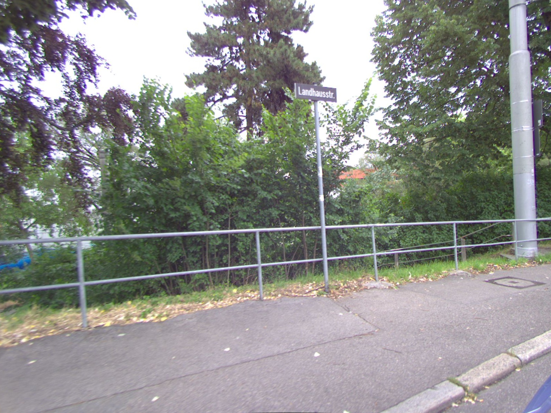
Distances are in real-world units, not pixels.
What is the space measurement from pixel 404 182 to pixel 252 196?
6.41m

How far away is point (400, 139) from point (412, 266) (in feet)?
14.7

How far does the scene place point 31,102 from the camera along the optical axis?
8635 millimetres

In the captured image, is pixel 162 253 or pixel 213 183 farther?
pixel 162 253

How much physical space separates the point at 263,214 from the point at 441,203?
7.40 metres

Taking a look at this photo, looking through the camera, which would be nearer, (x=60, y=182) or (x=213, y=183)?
(x=213, y=183)

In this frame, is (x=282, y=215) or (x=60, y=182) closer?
(x=282, y=215)

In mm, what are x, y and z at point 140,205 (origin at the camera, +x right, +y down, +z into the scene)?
(-2248, -11, 5816)

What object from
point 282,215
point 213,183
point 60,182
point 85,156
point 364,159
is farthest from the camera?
point 364,159

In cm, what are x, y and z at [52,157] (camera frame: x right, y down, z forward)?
(-545, -116, 859)

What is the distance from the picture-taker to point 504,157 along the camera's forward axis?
1283 centimetres

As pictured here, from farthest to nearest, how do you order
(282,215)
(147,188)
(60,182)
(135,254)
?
(60,182) → (282,215) → (147,188) → (135,254)

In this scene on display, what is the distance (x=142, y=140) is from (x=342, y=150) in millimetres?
3856

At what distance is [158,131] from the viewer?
569 centimetres

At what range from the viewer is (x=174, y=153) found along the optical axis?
19.7ft

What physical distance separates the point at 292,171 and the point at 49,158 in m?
6.12

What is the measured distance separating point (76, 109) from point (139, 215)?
5.80 meters

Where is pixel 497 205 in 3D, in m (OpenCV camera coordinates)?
(7.35, -0.01, 11.03)

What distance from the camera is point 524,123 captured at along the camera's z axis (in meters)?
7.44

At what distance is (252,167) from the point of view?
7.01 m

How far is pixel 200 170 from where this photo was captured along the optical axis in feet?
21.7

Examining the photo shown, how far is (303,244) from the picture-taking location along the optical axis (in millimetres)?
7067

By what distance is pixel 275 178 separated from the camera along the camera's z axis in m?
6.92
